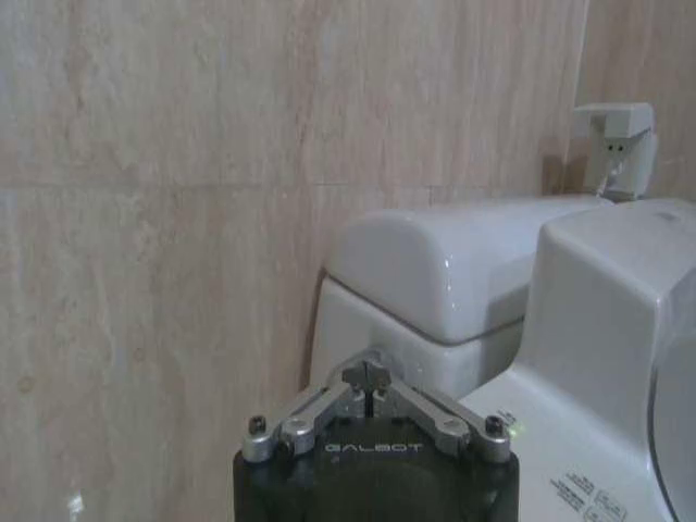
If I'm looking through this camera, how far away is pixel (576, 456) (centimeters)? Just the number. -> 18.0
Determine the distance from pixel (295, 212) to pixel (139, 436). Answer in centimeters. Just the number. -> 19.2
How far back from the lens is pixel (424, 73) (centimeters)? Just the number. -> 44.0
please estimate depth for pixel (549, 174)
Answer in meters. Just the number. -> 0.734
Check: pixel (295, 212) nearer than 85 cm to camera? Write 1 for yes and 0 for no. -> 1
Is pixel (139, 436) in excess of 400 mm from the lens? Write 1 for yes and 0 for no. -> 0
